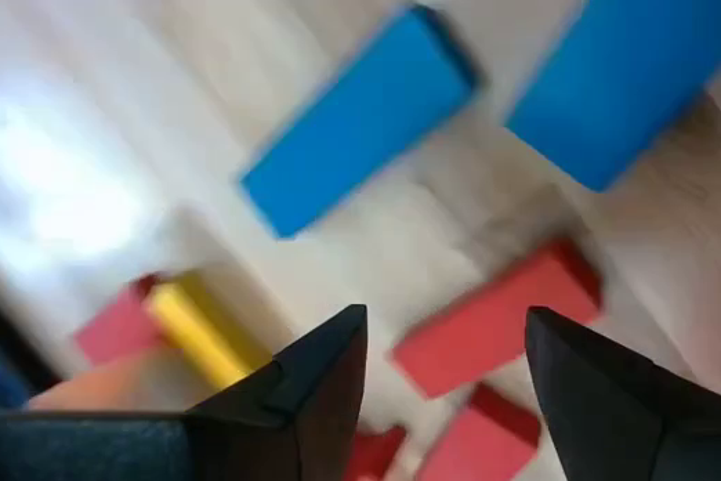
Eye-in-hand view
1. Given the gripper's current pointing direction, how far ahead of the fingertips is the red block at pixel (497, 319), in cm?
3.1 cm.
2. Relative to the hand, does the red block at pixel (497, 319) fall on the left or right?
Right.
